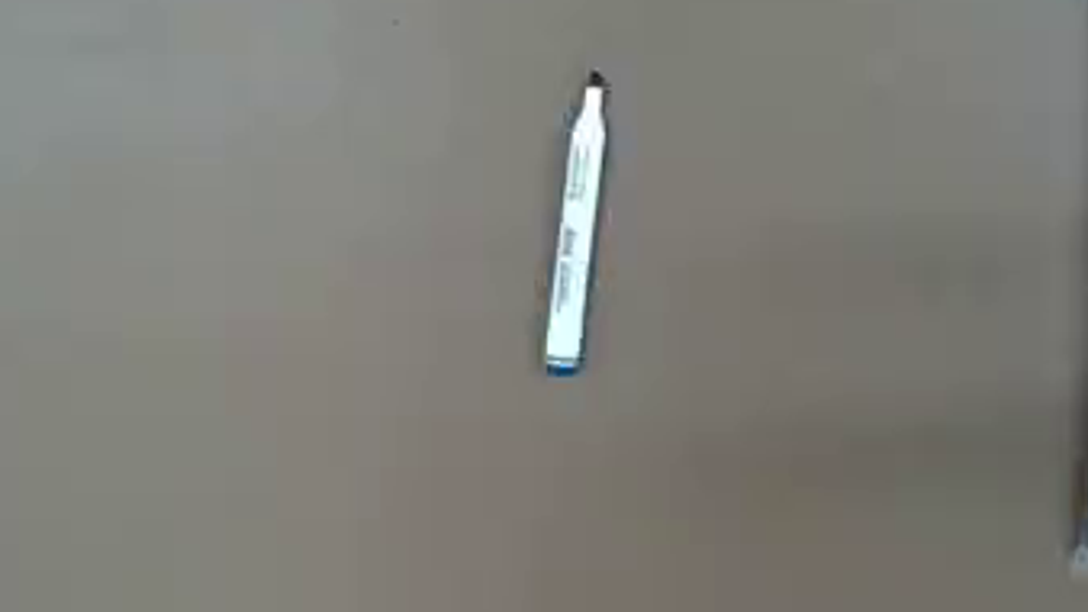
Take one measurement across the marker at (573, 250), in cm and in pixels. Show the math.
Physical span: about 13.7 cm
Edge pixels: (561, 375), (592, 74)
Span in pixels = sqrt((592 - 561)^2 + (375 - 74)^2) = 303 px
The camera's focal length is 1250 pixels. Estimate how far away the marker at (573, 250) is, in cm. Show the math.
Distance from the camera = focal length * physical span / span in pixels = 1250 * 13.7 / 303 = 56.5 cm
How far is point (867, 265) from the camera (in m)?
0.579
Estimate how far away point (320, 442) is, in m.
0.599
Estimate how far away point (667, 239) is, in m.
0.579
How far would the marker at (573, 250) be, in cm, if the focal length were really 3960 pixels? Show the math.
Distance from the camera = focal length * physical span / span in pixels = 3960 * 13.7 / 303 = 179.0 cm
